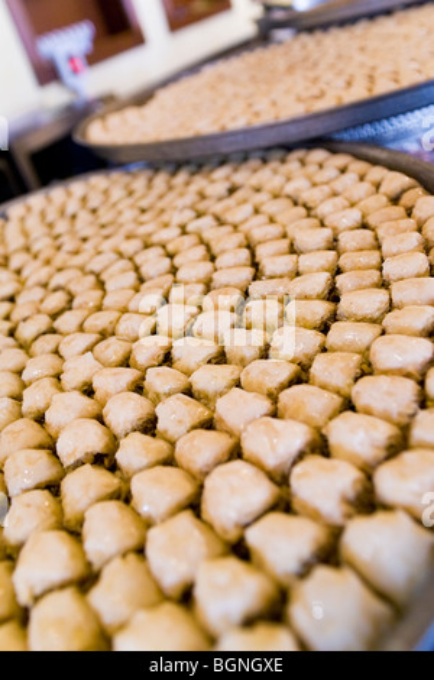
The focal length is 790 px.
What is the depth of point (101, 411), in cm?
40.9
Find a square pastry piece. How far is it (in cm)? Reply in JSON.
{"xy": [337, 612], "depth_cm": 31.5}
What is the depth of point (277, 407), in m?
0.38
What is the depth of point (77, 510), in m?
0.36
